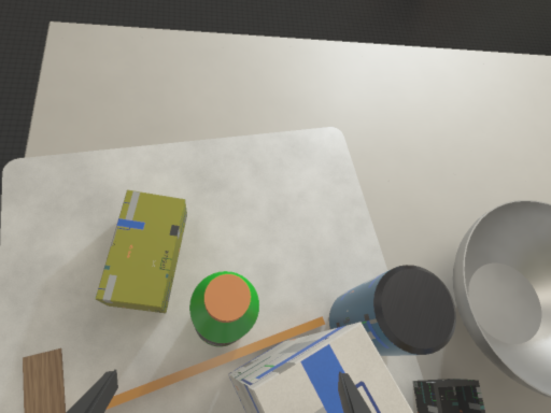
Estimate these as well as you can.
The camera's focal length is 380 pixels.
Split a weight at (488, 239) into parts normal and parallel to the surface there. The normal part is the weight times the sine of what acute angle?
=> 47 degrees
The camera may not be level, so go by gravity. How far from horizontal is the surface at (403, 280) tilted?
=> 0 degrees
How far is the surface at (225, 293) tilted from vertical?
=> 90 degrees
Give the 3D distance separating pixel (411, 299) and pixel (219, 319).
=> 0.143 m
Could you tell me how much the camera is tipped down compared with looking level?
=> 66 degrees
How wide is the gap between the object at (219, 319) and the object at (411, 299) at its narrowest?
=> 0.082 m
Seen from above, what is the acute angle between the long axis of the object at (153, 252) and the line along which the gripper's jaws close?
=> 84 degrees
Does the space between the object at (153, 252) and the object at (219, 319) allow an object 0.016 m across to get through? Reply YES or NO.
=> YES
